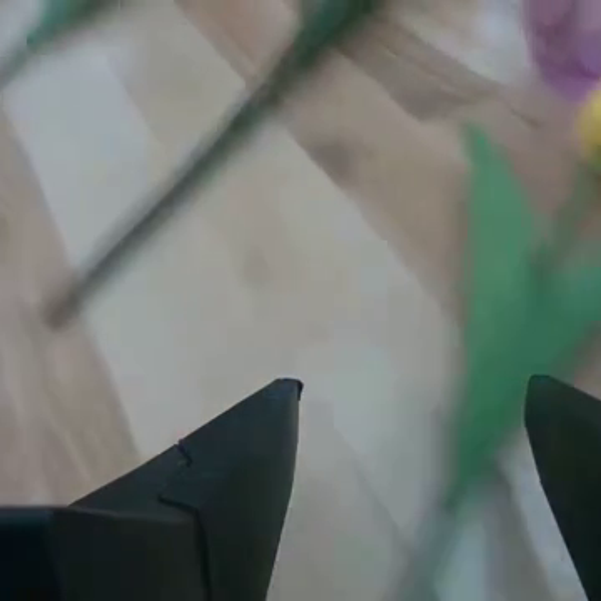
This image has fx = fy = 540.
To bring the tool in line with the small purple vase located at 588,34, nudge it right.
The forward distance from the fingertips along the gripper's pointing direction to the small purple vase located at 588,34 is 12 centimeters.
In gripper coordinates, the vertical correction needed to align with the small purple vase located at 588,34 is 8 centimeters up.
